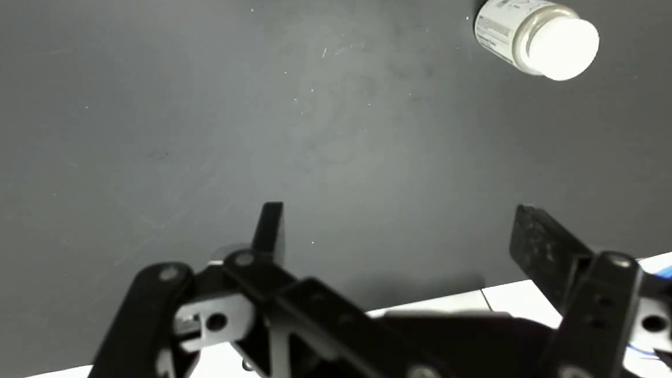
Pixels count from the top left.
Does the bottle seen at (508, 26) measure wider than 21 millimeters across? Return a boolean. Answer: true
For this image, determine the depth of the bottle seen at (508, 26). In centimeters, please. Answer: Looks like 31.8 centimeters.
